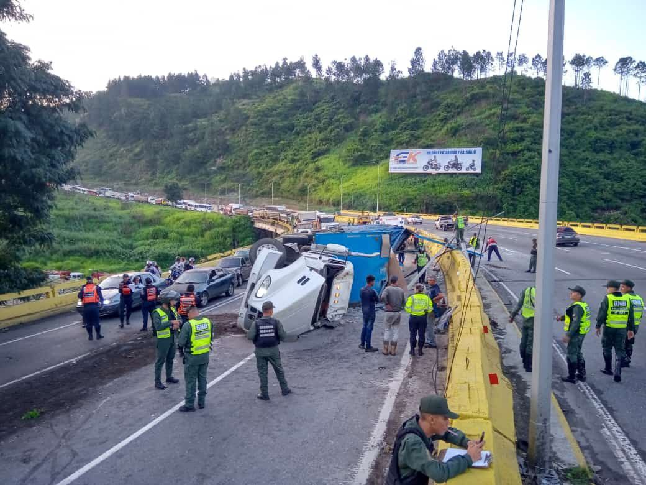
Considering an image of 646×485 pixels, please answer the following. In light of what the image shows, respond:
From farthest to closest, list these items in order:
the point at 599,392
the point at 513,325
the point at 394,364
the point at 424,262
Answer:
the point at 424,262, the point at 513,325, the point at 394,364, the point at 599,392

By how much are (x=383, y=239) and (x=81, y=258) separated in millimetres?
37790

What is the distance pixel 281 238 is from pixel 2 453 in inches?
424

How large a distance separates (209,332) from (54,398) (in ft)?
10.7

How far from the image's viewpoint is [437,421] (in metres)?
3.54

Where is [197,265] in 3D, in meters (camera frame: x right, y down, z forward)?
(-7.17, 1.33, 28.91)

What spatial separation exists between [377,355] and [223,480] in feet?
17.8

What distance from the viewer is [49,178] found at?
12.7m

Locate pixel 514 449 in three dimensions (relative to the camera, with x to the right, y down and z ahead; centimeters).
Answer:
(202, 219, 536)

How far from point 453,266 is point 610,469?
507 inches

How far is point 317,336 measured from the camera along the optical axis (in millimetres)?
12422

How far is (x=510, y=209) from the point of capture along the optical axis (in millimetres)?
68875

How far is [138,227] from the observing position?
64.0 meters

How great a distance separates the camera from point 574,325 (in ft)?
26.5

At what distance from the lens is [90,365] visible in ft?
35.9

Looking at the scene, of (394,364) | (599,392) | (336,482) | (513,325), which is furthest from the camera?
(513,325)

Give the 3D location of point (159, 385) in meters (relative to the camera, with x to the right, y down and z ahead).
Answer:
(-2.88, 2.51, 8.93)

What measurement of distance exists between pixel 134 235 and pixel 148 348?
169 feet

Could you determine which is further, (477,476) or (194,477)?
(194,477)

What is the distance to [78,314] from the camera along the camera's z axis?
1770cm

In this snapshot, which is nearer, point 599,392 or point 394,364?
point 599,392

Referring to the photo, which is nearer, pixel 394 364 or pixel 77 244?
pixel 394 364

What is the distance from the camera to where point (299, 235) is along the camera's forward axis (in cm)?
1650
